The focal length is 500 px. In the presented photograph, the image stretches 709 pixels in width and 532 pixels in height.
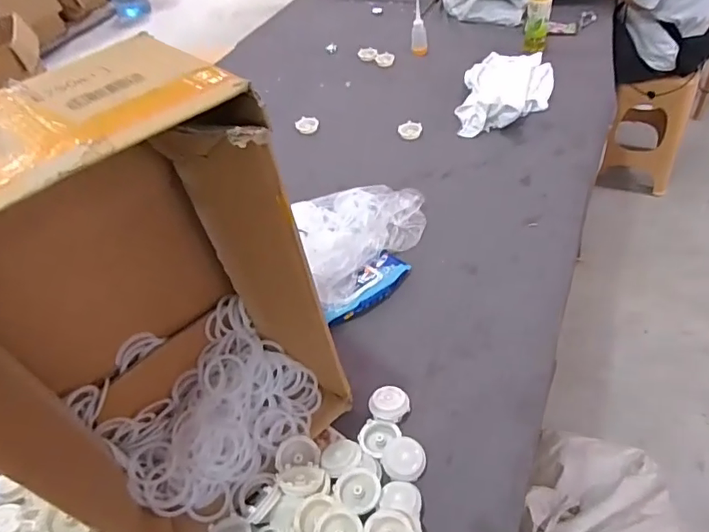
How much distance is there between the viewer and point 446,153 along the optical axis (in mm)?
1223

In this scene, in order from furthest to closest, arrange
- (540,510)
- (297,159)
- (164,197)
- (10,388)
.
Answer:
(297,159)
(540,510)
(164,197)
(10,388)

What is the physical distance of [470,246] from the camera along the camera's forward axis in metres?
0.968

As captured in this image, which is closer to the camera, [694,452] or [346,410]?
[346,410]

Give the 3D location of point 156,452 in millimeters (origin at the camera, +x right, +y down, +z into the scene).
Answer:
(-269, 257, 701)

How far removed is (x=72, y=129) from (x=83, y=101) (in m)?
0.041

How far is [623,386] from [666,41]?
1.215m

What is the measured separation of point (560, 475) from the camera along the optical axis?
44.80 inches

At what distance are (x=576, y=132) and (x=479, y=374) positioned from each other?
745mm

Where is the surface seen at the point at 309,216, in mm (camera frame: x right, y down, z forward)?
(-84, -94, 1014)

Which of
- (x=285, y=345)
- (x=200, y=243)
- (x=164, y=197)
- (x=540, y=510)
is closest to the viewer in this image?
(x=164, y=197)

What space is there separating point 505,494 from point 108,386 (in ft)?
1.723

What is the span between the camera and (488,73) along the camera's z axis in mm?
1400

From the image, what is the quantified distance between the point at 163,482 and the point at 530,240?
0.736 m

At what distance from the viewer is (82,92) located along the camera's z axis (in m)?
0.448

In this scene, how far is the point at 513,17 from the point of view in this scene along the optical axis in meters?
1.724

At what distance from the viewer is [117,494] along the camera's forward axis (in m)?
0.603

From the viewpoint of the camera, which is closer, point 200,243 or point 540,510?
point 200,243

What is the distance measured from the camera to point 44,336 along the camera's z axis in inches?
25.55

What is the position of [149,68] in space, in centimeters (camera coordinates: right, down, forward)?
(-17.3, -16.8, 46.3)

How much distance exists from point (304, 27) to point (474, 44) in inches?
25.80

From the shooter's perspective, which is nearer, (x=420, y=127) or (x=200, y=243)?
(x=200, y=243)

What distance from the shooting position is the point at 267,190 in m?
0.500
